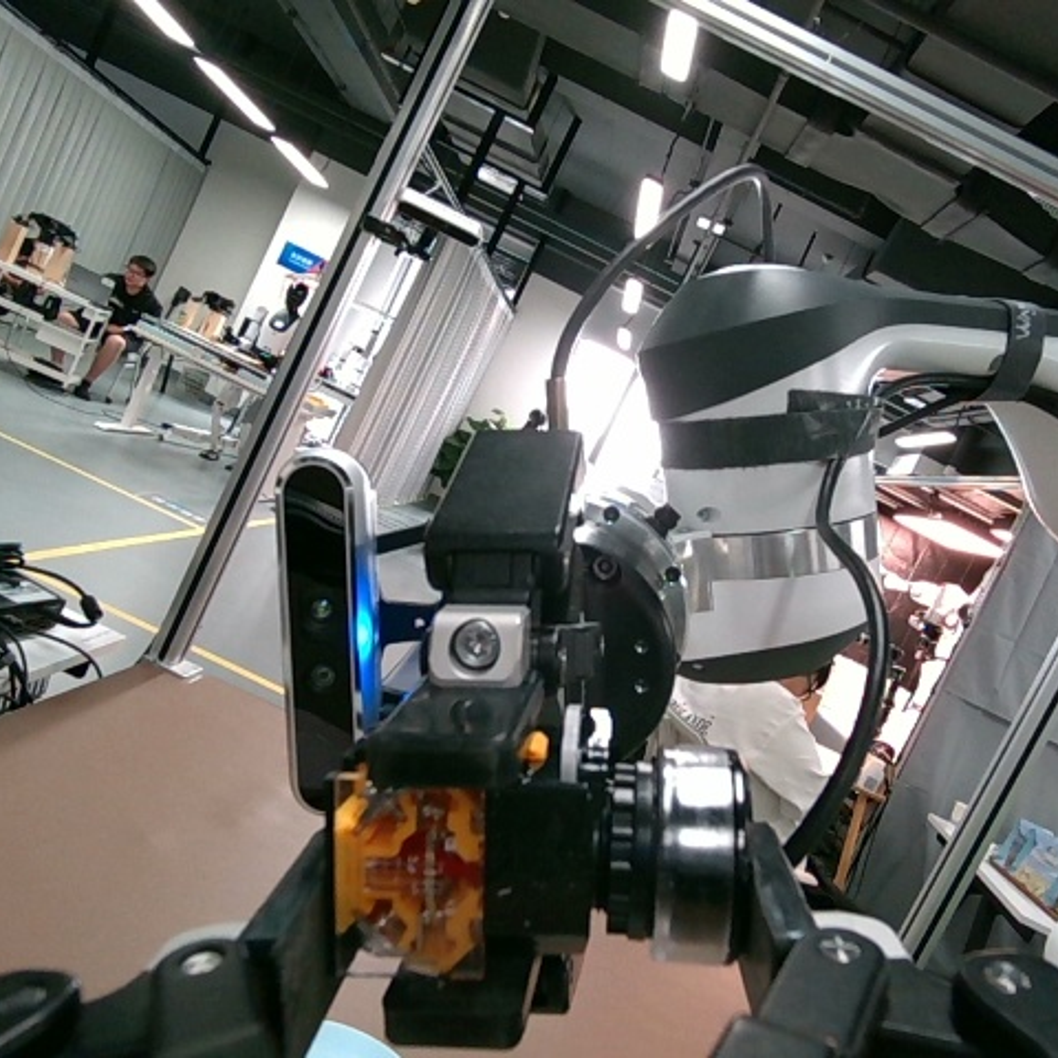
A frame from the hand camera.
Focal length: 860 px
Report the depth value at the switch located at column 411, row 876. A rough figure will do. Depth: 13 centimetres.
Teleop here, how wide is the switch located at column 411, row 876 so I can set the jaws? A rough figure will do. Just about 2 centimetres.
